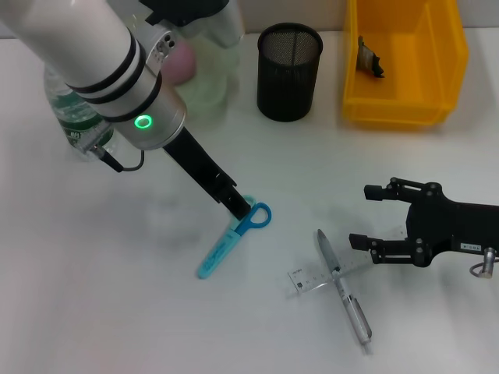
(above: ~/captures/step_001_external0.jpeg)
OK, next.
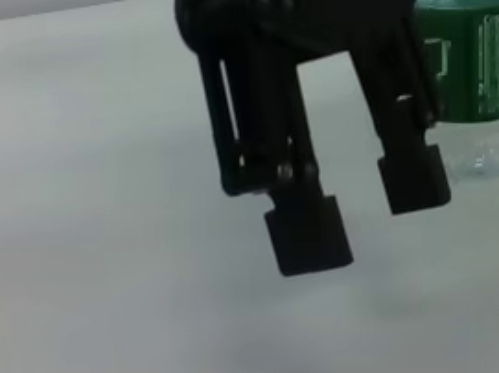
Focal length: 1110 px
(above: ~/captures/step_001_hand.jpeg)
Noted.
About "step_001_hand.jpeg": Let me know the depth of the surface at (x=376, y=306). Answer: Roughly 41.7 centimetres.
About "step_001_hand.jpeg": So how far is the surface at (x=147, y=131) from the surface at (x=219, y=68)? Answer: That's roughly 28.0 centimetres.
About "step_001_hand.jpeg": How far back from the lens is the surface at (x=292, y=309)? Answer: About 42.1 centimetres from the camera.
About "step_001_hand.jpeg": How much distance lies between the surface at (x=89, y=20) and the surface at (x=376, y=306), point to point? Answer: roughly 46.6 centimetres
